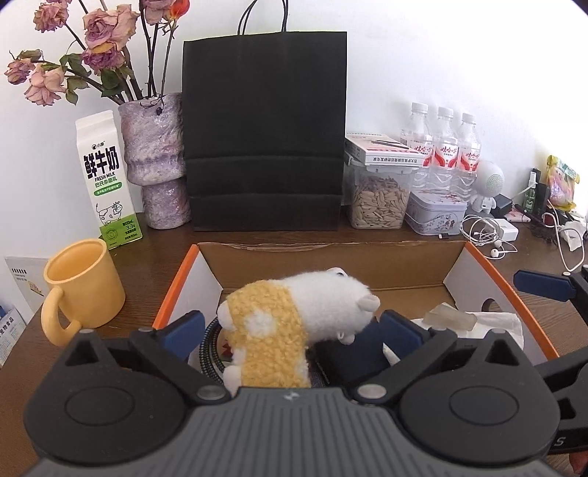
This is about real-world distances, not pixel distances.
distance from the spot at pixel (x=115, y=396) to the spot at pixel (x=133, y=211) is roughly 44.1 cm
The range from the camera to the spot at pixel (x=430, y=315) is 19.1 cm.
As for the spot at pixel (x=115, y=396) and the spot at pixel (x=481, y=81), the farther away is the spot at pixel (x=481, y=81).
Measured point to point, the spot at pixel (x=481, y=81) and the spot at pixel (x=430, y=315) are 55.8 cm apart.
